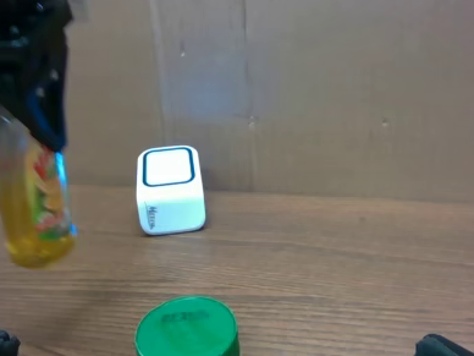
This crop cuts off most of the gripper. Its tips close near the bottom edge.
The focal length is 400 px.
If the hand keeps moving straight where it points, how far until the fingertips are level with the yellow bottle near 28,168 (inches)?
The yellow bottle near 28,168 is 7.6 in ahead.
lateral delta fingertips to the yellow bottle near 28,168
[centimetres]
14.0 cm left, more or less.
